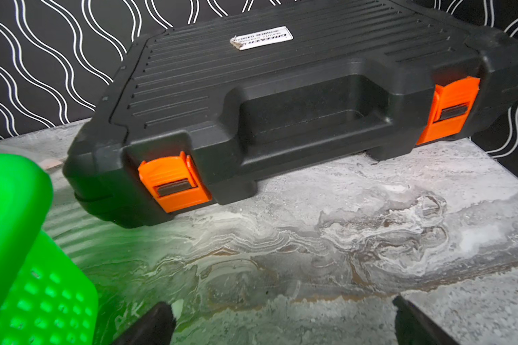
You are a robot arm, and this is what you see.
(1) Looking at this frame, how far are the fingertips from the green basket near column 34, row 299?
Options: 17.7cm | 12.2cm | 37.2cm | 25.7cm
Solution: 12.2cm
